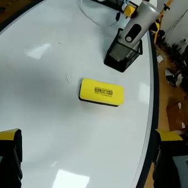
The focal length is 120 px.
Q: To pick up the eraser at (100, 92), how wide is it across, in inches? Number only.
A: 2.2
Q: What's the real length of the eraser at (100, 92), longest dimension, in inches? Number only.
A: 4.3
Q: How far does the camera sit from the eraser at (100, 92), in inches? Number only.
A: 10.8
